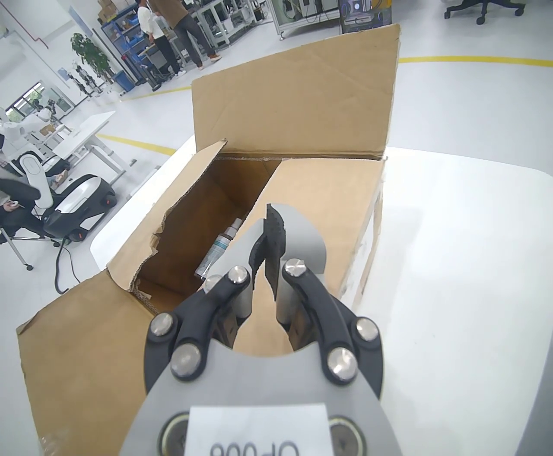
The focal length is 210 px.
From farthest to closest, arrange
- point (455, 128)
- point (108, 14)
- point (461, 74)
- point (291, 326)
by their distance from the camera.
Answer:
point (108, 14) > point (461, 74) > point (455, 128) > point (291, 326)

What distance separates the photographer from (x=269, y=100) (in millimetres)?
262

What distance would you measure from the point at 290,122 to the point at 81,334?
0.322 m

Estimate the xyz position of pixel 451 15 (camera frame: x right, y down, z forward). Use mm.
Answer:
(1877, -2076, 1749)

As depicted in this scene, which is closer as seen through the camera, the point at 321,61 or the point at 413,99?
the point at 321,61

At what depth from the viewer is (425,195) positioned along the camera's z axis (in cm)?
32.2

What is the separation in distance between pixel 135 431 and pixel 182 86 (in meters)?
4.549

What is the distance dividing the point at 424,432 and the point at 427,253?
20.4cm

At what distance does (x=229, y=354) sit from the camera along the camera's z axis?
0.060m

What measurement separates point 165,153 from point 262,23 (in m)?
3.710

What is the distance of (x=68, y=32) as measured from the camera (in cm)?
406.3

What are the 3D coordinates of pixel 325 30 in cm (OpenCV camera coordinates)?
(79.7, -253.4, 257.0)

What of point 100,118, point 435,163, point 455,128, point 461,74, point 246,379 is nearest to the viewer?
point 246,379

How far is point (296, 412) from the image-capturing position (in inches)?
1.86

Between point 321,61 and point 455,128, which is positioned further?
point 455,128

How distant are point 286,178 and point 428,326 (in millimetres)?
248

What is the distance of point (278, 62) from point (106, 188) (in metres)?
2.373

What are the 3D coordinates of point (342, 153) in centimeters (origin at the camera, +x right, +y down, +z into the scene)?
(8.4, -7.5, 22.4)

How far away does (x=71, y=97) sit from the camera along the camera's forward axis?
4.801 metres

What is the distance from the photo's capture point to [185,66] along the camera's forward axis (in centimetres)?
425.8

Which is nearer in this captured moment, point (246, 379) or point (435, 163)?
point (246, 379)

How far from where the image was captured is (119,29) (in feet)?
12.693

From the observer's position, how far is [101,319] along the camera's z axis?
211 millimetres
